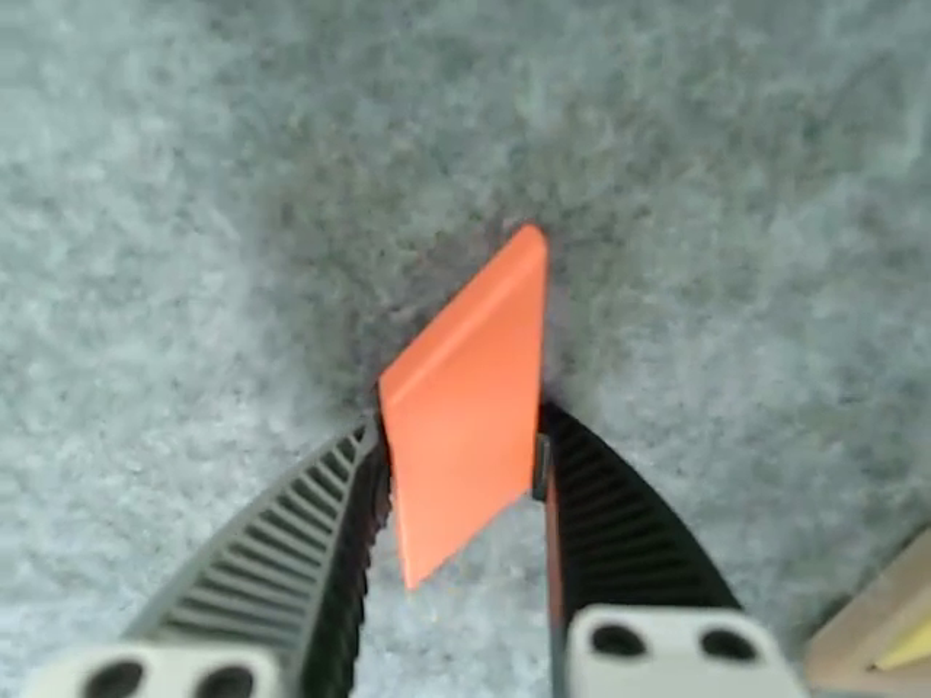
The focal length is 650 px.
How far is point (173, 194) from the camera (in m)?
0.09
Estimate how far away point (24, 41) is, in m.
0.07
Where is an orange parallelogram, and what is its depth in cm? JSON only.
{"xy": [469, 393], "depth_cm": 10.5}
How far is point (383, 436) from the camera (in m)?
0.11
